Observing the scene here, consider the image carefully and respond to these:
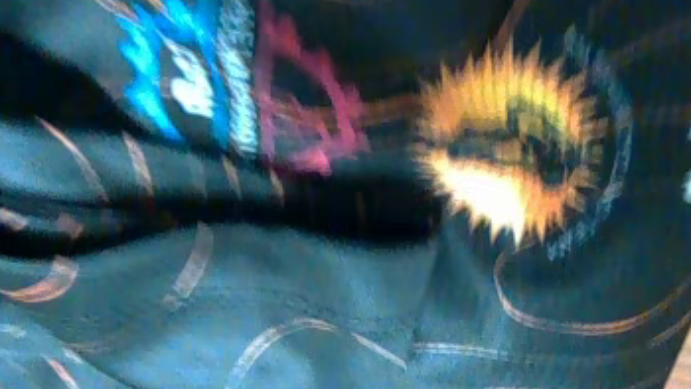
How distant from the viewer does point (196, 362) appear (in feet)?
0.465

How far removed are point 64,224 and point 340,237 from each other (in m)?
0.060

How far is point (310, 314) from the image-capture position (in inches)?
5.52

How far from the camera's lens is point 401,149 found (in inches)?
5.24

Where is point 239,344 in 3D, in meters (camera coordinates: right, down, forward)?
(-0.023, 0.033, 0.141)

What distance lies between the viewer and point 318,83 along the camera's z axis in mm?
130

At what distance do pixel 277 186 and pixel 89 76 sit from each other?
0.145 feet

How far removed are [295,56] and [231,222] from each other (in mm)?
37

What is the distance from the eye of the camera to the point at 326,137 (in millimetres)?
133

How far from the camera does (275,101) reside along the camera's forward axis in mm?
131

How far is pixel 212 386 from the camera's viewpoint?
14.3cm

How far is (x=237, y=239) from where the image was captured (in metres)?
0.137

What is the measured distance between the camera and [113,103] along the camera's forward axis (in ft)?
0.437

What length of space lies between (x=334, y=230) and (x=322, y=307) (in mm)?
18

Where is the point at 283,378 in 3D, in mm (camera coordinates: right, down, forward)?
(-14, 42, 143)

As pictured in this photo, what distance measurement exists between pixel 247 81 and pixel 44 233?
0.184 feet

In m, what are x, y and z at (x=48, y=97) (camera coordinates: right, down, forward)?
(-0.061, -0.020, 0.132)

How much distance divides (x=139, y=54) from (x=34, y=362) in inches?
3.04
